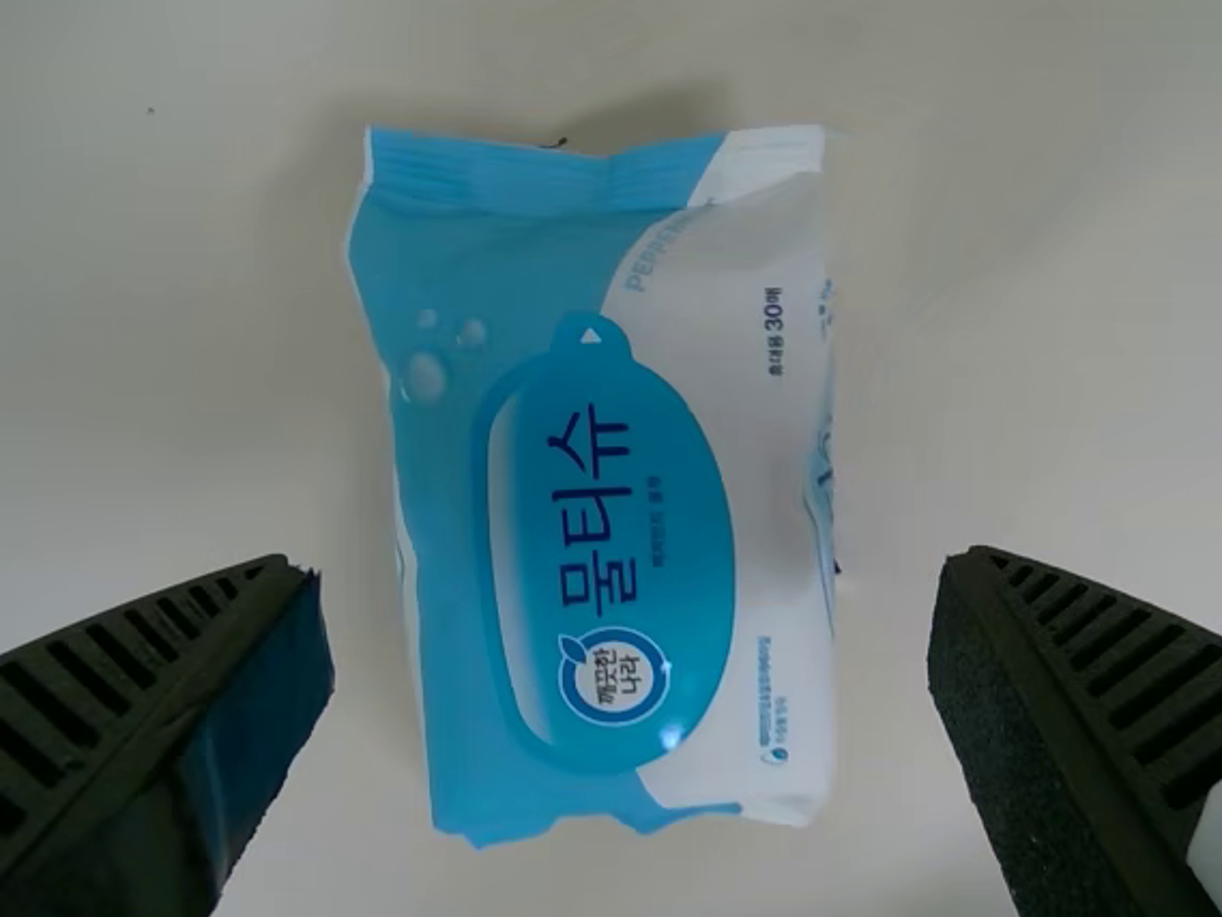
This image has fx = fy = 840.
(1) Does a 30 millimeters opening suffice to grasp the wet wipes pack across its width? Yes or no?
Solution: No.
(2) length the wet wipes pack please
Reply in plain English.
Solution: Lengthwise, the wet wipes pack comes in at around 118 millimeters.
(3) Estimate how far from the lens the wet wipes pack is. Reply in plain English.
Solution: The wet wipes pack appears at a camera distance of 127 millimeters.
